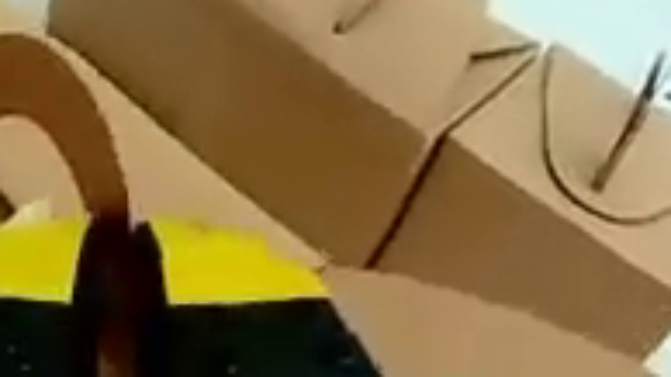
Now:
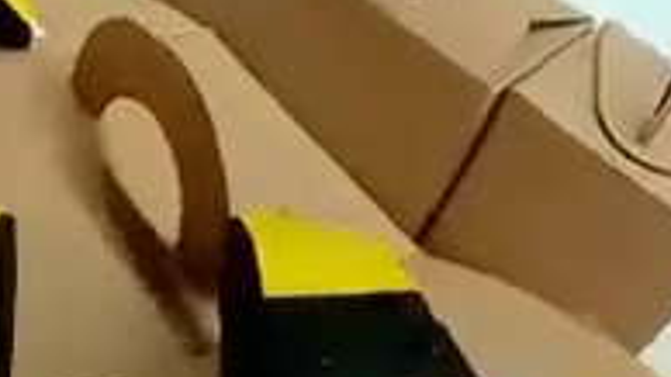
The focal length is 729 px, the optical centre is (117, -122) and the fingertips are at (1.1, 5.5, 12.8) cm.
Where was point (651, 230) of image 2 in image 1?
[608, 285]
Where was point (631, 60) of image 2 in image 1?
[582, 94]
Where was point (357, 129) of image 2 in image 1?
[284, 175]
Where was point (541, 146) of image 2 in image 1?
[484, 196]
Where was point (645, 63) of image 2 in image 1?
[598, 98]
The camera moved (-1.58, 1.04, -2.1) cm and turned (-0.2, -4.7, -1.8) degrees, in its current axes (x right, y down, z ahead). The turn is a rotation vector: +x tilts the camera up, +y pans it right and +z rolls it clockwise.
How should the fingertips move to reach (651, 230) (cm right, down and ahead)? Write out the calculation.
Same point in image 1: (608, 285)
Lens distortion: too large to triangulate
Depth ≈ 15.1 cm
Right of the camera ≈ 15.6 cm
Down from the camera ≈ 10.3 cm
Offset = (right, down, depth) - fingertips = (15.6, 10.3, 15.1) - (1.1, 5.5, 12.8) = (14.5, 4.8, 2.3) cm
Would closing now pinch that exact spot? no
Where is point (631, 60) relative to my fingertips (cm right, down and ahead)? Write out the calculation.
Same point in image 1: (582, 94)
Lens distortion: significant, but it mostly cancels in the depth
With the camera's turn undone = (582, 94) rotated by (0.2, 4.7, 1.8) degrees = (663, 120)
Disparity in y = 120 - 60 = 60 px
Pixels from centre = 120 - (-122) = 242 px
Depth = (focal length × move down - pixels from centre × move ahead) / disparity = (729 × 1.04 - 242 × (-2.1)) / 60 = (758.16 - (-508.2)) / 60 = 1266.36 / 60 = 21.1 cm
Right of the camera ≈ 18.7 cm
Down from the camera ≈ 6.7 cm
Offset = (right, down, depth) - fingertips = (18.7, 6.7, 21.1) - (1.1, 5.5, 12.8) = (17.6, 1.2, 8.3) cm
Would closing now pinch that exact spot? no
